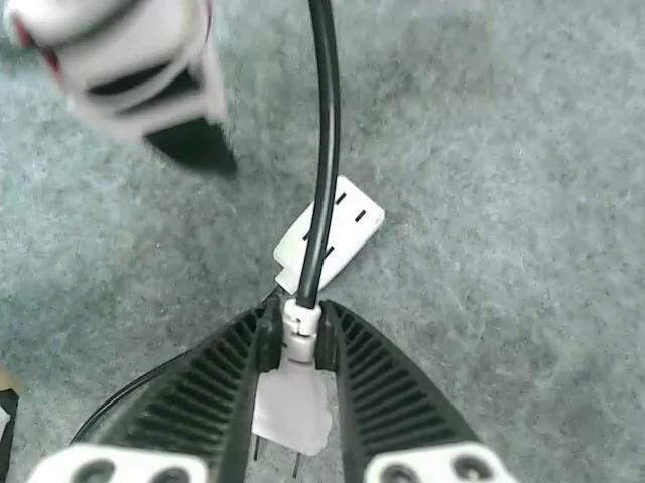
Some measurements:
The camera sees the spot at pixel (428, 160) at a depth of 23.5 cm.
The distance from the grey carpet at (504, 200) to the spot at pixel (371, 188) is 6.7 cm.
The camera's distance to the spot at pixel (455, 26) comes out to 24.6 cm.
